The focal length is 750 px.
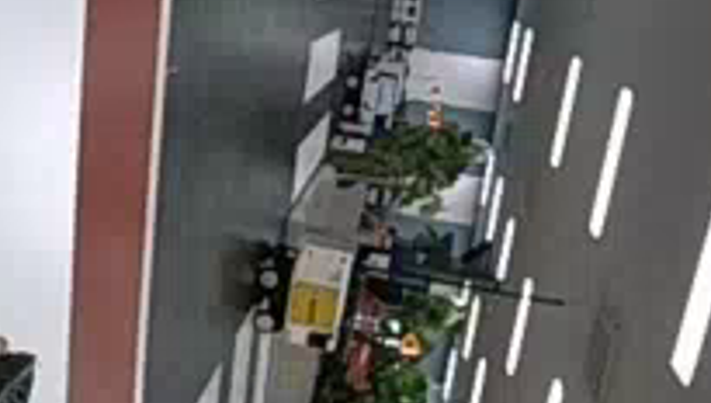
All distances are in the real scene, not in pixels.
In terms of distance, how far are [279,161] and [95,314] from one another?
3.157 metres

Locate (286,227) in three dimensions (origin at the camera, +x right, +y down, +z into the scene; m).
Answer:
(-0.614, 0.223, 6.627)

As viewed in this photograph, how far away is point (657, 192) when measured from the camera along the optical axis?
514.4 cm

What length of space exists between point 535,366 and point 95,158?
6442 millimetres

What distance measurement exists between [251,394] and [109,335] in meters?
3.188

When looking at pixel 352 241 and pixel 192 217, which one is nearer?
pixel 192 217

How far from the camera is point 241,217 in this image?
4997mm

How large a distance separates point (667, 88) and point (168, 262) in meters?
3.638

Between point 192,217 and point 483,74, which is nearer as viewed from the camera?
point 192,217

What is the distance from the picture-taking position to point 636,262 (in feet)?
17.638

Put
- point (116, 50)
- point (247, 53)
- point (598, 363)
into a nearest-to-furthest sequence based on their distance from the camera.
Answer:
point (116, 50) < point (247, 53) < point (598, 363)

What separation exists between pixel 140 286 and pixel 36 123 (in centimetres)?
297.1

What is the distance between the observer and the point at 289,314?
573.5cm

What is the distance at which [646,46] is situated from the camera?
5.881 m

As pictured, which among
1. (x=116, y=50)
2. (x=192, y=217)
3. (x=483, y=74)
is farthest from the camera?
(x=483, y=74)

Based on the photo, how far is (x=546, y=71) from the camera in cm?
1001.7

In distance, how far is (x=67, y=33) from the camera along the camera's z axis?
0.472m

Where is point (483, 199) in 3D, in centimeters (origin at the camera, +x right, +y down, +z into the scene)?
(222.0, -4.2, 1317.2)

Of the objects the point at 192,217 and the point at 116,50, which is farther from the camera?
the point at 192,217

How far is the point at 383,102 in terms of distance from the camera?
9.439 metres

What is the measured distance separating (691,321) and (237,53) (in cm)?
290.4

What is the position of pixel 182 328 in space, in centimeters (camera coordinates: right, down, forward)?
(-92.6, 67.2, 401.8)

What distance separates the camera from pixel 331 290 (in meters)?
5.608
